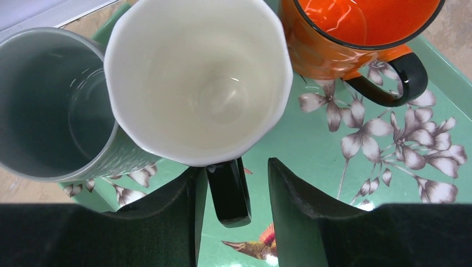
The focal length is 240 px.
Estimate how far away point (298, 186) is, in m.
0.097
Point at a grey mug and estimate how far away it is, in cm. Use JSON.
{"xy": [66, 144], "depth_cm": 20.1}
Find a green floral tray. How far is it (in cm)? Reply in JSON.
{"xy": [379, 155], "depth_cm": 21.1}
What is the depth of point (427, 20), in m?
0.127
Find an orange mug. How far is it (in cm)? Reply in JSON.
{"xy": [344, 33], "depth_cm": 20.5}
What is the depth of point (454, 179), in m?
0.209
